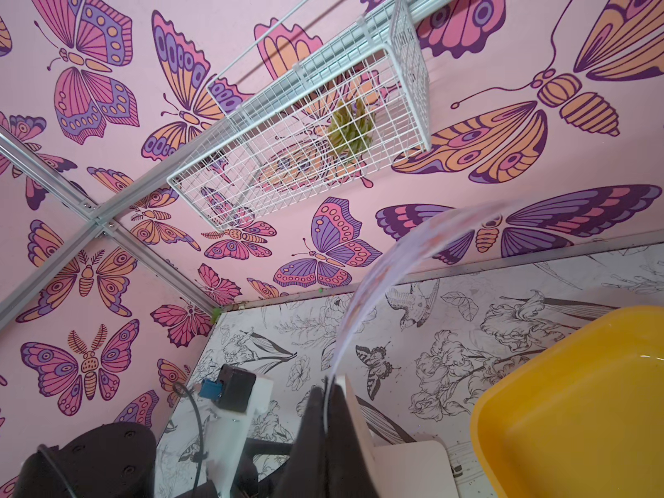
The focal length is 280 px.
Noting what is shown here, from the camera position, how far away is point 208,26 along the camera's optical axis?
0.360m

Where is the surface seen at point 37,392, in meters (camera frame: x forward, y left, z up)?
(0.550, 0.593, -0.270)

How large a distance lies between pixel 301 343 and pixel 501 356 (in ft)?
1.221

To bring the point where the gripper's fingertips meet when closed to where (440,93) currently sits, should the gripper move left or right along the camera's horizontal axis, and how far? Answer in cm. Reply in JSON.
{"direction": "right", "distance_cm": 14.0}

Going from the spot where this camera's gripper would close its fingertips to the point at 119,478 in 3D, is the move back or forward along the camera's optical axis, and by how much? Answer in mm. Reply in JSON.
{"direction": "forward", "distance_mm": 70}

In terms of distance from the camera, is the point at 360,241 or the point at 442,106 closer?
the point at 442,106

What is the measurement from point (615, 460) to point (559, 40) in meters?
0.407

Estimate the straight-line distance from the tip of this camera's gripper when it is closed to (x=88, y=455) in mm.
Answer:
185

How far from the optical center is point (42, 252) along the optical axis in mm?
594

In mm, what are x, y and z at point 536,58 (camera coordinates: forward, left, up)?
(317, -228, 199)

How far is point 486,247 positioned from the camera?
0.515 meters

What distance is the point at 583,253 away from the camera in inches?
17.43

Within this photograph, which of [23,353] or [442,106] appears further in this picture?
[23,353]

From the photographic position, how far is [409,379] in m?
0.450

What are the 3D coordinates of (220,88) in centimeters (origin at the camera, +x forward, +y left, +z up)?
(41.4, 16.9, 22.6)

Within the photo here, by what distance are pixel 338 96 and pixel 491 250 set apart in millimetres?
364

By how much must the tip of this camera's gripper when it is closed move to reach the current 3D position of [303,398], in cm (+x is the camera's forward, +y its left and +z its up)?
(42.8, 5.1, -21.0)

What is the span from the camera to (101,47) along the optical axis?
40.4 centimetres

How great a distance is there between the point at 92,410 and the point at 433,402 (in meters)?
0.725

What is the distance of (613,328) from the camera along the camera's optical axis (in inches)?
12.29

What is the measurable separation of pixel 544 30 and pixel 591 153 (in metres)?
0.167

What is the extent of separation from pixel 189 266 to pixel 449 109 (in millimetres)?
727

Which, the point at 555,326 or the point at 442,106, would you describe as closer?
the point at 442,106

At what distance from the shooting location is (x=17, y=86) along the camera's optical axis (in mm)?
479

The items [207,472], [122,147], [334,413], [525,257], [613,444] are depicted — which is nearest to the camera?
[334,413]

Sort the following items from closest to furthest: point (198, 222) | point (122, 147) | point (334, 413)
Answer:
point (334, 413), point (122, 147), point (198, 222)

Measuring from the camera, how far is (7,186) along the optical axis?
56.6 cm
